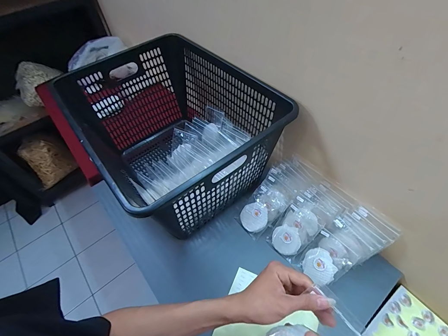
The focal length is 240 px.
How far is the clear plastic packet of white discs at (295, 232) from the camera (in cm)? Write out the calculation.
Endpoints: (316, 206), (278, 252)
Physical span: about 15.7 cm
Span in pixels = sqrt((316 - 278)^2 + (252 - 206)^2) = 60 px
Depth = focal length * physical span / span in pixels = 240 * 15.7 / 60 = 62.8 cm
